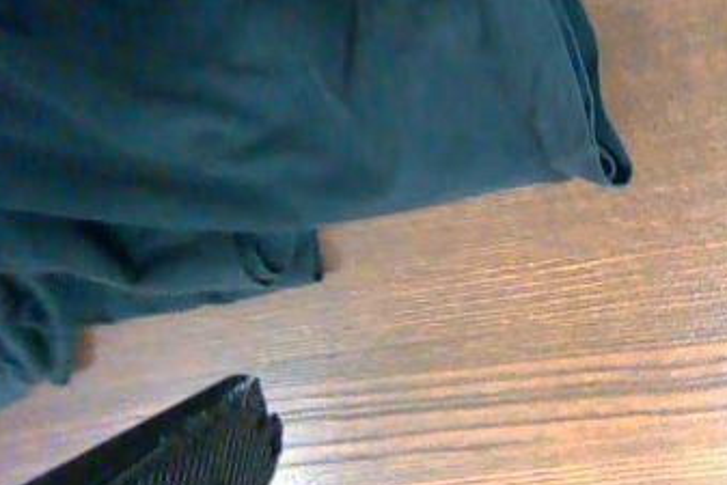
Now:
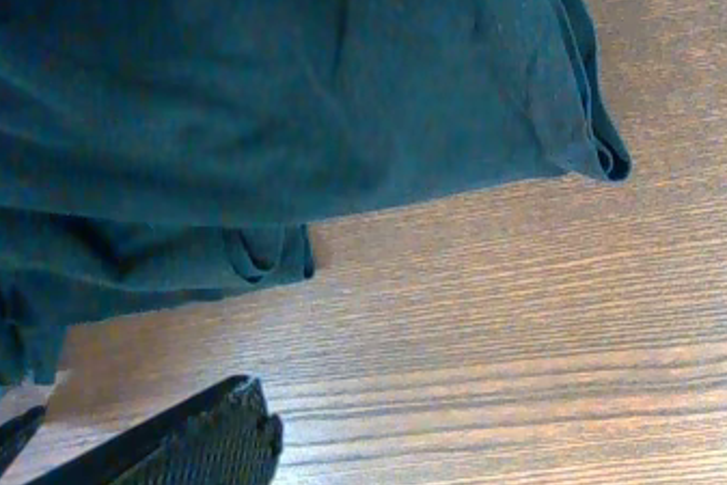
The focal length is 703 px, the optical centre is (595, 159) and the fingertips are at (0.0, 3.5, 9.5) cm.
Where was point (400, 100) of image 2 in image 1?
[407, 107]
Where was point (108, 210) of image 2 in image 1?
[122, 214]
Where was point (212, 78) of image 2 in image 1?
[225, 87]
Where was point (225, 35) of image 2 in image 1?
[238, 45]
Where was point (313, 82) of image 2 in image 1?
[323, 91]
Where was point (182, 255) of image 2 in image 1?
[195, 259]
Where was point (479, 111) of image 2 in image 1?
[485, 118]
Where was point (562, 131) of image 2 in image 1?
[565, 138]
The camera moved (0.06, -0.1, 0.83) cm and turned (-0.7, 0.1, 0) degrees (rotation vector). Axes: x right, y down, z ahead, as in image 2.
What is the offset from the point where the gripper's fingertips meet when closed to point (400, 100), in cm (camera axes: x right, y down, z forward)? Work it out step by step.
Match in image 1: (407, 107)
Lens distortion: small
Without the rotation = (407, 107) rotated by (0.7, -0.1, 0) degrees = (405, 98)
Parallax in x = 405 − 400 = 5 px, too small to triangulate
Depth ≈ 26.2 cm
Right of the camera = (x − centre x) × depth ÷ focal length = (400 − 595) × 26.2 ÷ 703 = -7.3 cm
Down from the camera = (y − centre y) × depth ÷ focal length = (100 − 159) × 26.2 ÷ 703 = -2.2 cm
From the fingertips = (right, down, depth) − fingertips = (-7.3, -2.2, 26.2) − (0.0, 3.5, 9.5) = (-7.3, -5.7, 16.7) cm
Between the fingers? no
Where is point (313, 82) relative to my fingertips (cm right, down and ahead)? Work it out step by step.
Match in image 1: (323, 91)
Lens distortion: small
Without the rotation = (323, 91) rotated by (0.7, -0.1, 0) degrees = (321, 82)
Parallax in x = 321 − 313 = 8 px, too small to triangulate
Depth ≈ 27.0 cm
Right of the camera = (x − centre x) × depth ÷ focal length = (313 − 595) × 27.0 ÷ 703 = -10.8 cm
Down from the camera = (y − centre y) × depth ÷ focal length = (82 − 159) × 27.0 ÷ 703 = -3.0 cm
From the fingertips = (right, down, depth) − fingertips = (-10.8, -3.0, 27.0) − (0.0, 3.5, 9.5) = (-10.8, -6.5, 17.5) cm
Between the fingers? no
